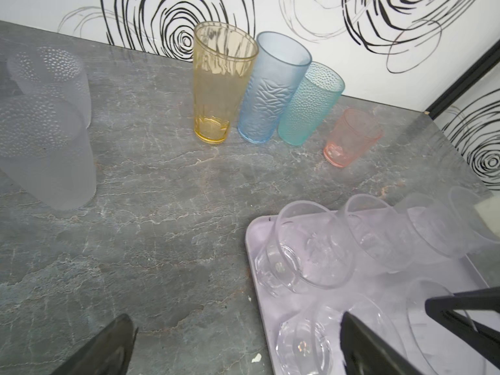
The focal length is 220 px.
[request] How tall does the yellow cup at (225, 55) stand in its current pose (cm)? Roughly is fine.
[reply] ~14 cm
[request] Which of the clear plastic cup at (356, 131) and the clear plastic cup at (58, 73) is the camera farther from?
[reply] The clear plastic cup at (356, 131)
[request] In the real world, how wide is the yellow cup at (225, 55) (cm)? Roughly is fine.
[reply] ~7 cm
